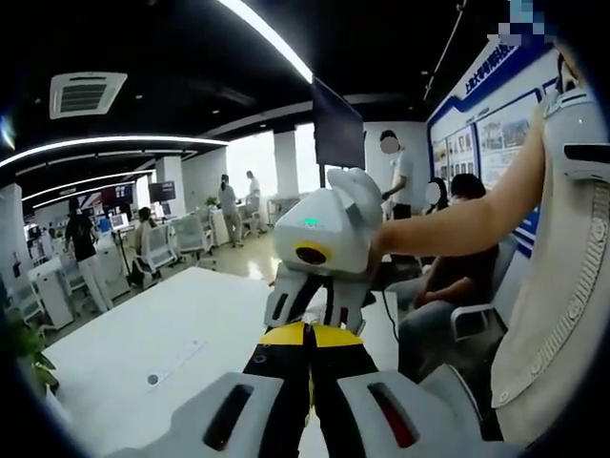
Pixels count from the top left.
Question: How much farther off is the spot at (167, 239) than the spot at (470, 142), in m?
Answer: roughly 0.55 m

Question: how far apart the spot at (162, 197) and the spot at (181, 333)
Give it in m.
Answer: roughly 3.31 m

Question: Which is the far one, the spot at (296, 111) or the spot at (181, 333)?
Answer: the spot at (296, 111)

